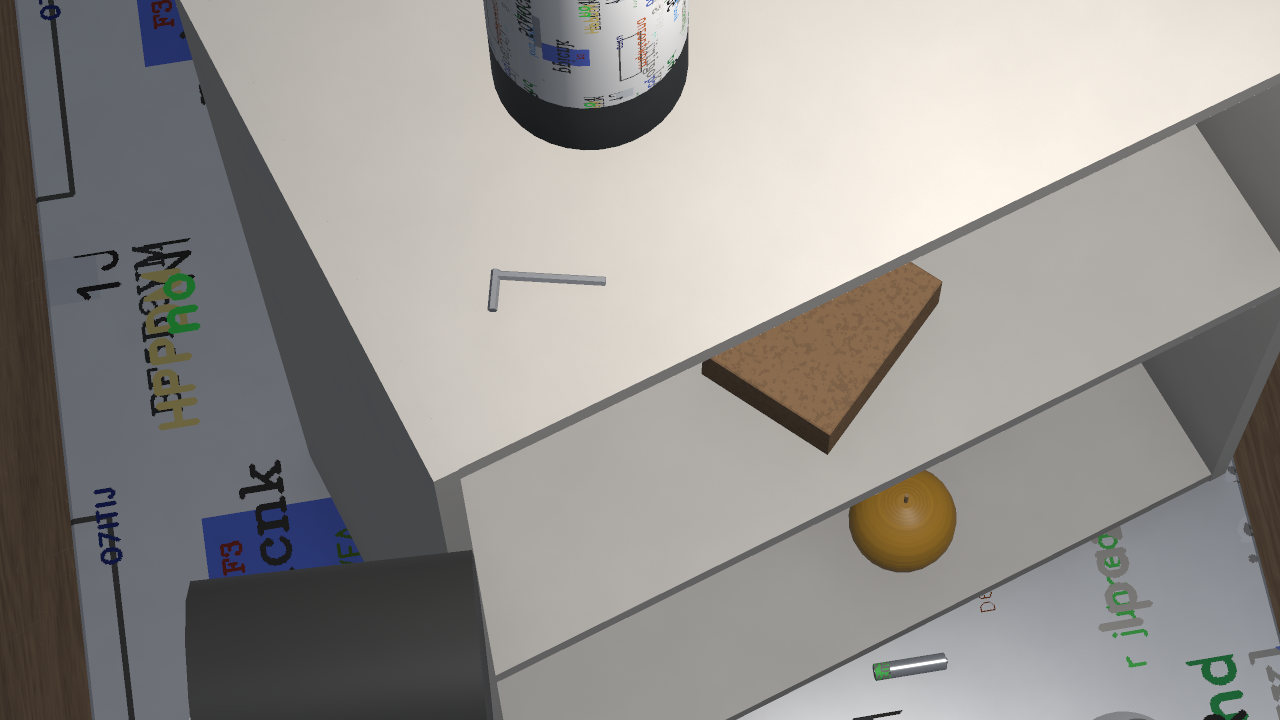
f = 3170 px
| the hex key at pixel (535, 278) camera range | 1.37 m |
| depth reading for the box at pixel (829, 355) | 1.64 m |
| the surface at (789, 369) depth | 1.64 m |
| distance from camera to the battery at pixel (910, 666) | 1.91 m |
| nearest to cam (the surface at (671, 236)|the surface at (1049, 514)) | the surface at (671, 236) |
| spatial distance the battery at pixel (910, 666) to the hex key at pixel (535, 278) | 0.63 m |
